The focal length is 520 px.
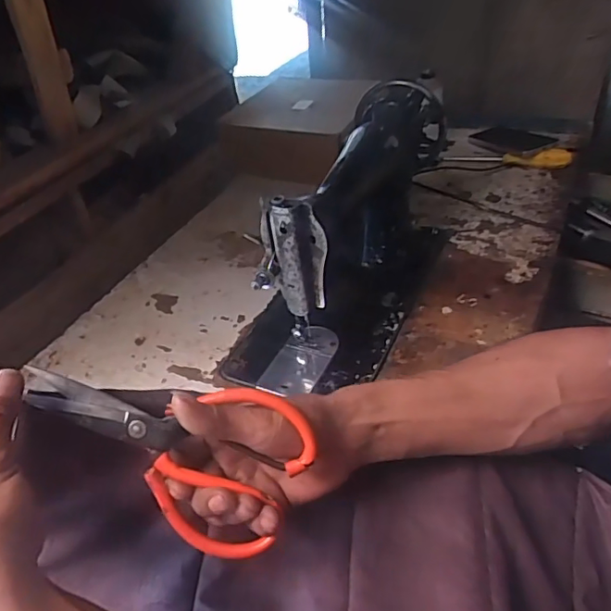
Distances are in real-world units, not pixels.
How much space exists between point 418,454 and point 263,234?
28.0 cm

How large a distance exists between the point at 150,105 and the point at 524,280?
0.729 m

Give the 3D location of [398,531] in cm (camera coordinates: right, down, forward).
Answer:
(7.2, 17.5, 40.4)

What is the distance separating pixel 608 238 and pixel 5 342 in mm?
936

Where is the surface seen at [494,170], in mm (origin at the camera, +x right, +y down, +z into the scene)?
(330, -234, 909)

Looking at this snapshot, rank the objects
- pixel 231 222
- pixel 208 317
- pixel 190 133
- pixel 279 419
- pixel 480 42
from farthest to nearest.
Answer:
pixel 480 42, pixel 190 133, pixel 231 222, pixel 208 317, pixel 279 419

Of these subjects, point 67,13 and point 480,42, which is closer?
point 67,13

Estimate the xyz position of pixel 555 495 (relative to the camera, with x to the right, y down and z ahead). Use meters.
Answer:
(0.214, 0.163, 0.447)

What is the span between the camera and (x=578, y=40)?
1033 mm

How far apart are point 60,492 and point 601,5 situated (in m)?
1.188

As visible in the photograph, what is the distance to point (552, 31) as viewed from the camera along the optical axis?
3.396ft

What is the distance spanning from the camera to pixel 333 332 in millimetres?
646

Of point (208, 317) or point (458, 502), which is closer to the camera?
point (458, 502)

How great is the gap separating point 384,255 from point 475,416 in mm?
376

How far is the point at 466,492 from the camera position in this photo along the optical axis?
41.2cm

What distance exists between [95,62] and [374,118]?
592 mm

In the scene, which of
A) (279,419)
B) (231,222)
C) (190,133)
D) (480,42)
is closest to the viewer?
(279,419)

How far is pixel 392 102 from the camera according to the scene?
0.716 metres

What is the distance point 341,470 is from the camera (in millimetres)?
383

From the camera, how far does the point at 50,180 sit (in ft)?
2.440

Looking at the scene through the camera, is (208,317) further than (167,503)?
Yes

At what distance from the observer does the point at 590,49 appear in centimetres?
103.7

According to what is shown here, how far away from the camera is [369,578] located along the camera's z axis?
38.6 centimetres
